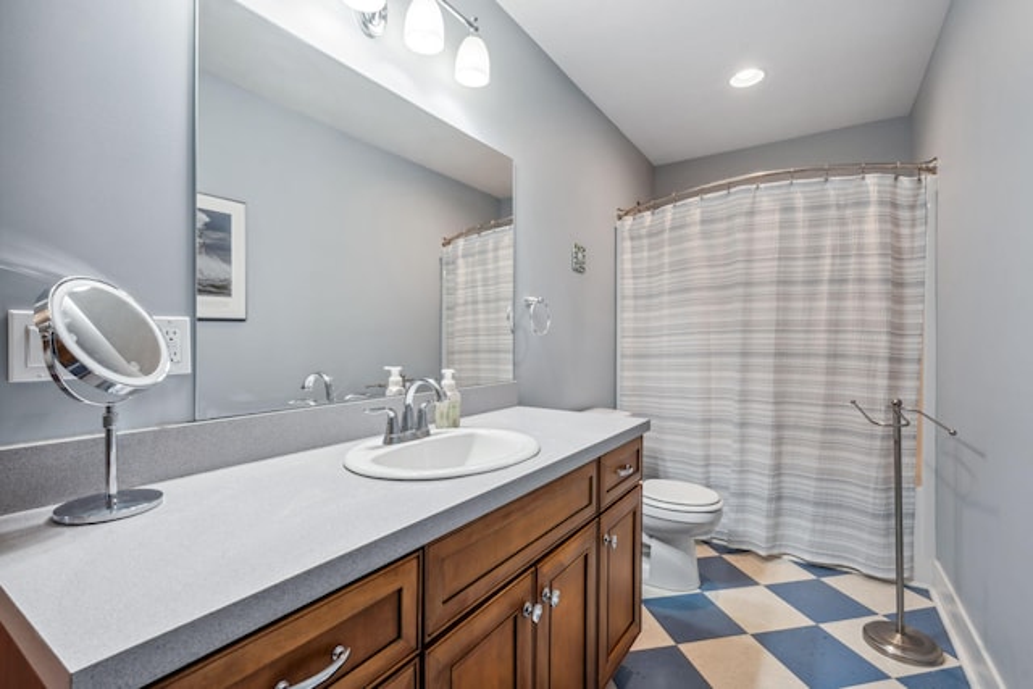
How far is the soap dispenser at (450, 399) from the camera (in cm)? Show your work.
Endpoints: (450, 368), (447, 428)
True span ≈ 18.1 cm
Span in pixels = √((450 - 447)² + (428 - 368)²) = 60 px
Focal length ≈ 480 px
Depth = focal length × true span / span in pixels = 480 × 18.1 / 60 = 144.8 cm
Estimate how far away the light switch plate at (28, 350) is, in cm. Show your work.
Endpoints: (27, 309), (29, 382)
True span ≈ 11.7 cm
Span in pixels = √((29 - 27)² + (382 - 309)²) = 73 px
Depth = focal length × true span / span in pixels = 480 × 11.7 / 73 = 76.9 cm
